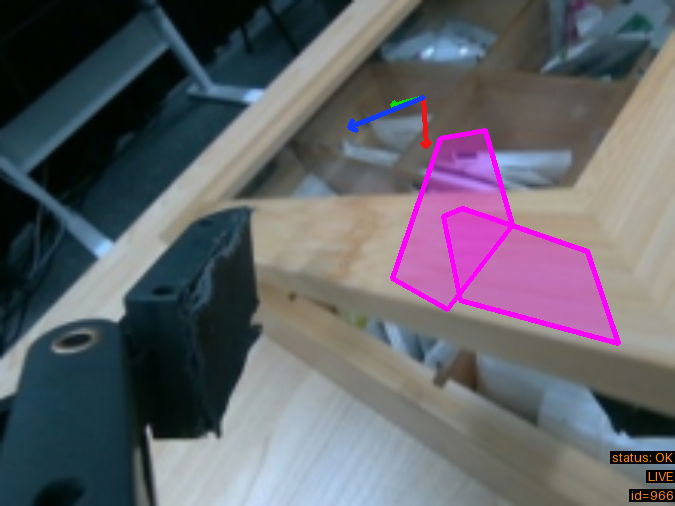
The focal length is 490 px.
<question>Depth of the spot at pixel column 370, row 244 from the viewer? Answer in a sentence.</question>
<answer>Along the camera's viewing axis, the spot at pixel column 370, row 244 is 121 mm out.</answer>
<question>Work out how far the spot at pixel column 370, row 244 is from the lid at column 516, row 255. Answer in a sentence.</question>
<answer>The segment joining the spot at pixel column 370, row 244 and the lid at column 516, row 255 has a length of 44 mm.</answer>
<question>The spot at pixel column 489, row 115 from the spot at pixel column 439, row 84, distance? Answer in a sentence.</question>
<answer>As the crow flies, the spot at pixel column 489, row 115 to the spot at pixel column 439, row 84 is 32 mm.</answer>
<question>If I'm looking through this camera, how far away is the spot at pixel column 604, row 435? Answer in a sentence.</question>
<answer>The camera is separated from the spot at pixel column 604, row 435 by 120 mm.</answer>
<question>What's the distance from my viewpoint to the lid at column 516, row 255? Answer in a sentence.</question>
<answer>From where the picture was taken, the lid at column 516, row 255 is about 84 mm away.</answer>
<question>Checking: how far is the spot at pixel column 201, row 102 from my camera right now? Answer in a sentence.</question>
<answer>The z-distance from the camera to the spot at pixel column 201, row 102 is 2104 mm.</answer>
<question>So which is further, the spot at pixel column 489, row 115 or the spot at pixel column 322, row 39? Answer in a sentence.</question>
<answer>Of the pair the spot at pixel column 489, row 115 and the spot at pixel column 322, row 39, the one farther out is the spot at pixel column 322, row 39.</answer>
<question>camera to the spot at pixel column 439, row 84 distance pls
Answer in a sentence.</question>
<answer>Looking through the camera, the spot at pixel column 439, row 84 is about 251 mm away.</answer>
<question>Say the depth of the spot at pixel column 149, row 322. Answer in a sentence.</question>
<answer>The depth of the spot at pixel column 149, row 322 is 77 mm.</answer>
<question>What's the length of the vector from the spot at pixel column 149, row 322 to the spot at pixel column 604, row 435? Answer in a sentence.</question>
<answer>The distance of the spot at pixel column 149, row 322 from the spot at pixel column 604, row 435 is about 112 mm.</answer>
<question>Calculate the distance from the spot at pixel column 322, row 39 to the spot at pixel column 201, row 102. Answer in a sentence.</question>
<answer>Going straight from the spot at pixel column 322, row 39 to the spot at pixel column 201, row 102 covers 1752 mm.</answer>
